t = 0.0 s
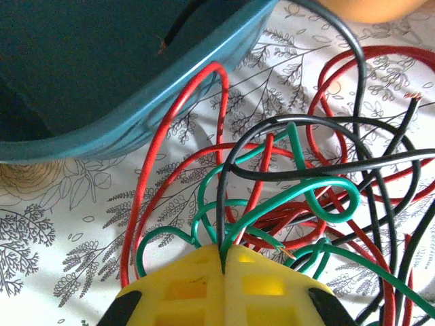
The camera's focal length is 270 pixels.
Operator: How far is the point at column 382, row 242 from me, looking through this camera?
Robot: approx. 13.9 cm
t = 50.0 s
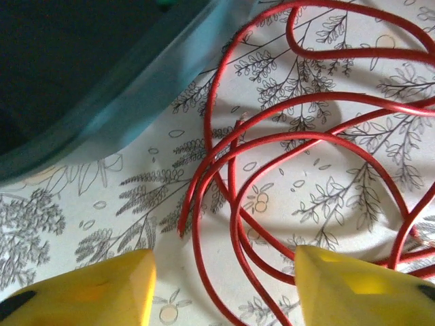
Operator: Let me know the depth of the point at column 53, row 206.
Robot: approx. 12.0 cm
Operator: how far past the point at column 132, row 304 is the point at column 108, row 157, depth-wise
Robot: approx. 5.2 cm
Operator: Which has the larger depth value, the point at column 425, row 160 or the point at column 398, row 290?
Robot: the point at column 425, row 160
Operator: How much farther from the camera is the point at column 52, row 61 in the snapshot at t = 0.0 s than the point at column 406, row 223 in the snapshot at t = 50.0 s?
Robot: 2.8 cm
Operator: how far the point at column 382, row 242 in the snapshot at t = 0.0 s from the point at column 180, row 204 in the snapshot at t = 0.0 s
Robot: approx. 10.9 cm
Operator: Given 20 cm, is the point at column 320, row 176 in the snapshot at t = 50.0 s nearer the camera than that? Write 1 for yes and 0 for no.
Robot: 1
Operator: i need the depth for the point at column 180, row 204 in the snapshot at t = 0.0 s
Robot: approx. 13.8 cm
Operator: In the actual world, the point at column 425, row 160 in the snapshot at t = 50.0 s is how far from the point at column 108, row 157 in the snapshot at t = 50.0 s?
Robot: approx. 14.6 cm
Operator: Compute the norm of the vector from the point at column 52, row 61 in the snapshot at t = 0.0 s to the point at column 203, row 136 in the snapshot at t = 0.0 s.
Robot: approx. 9.3 cm
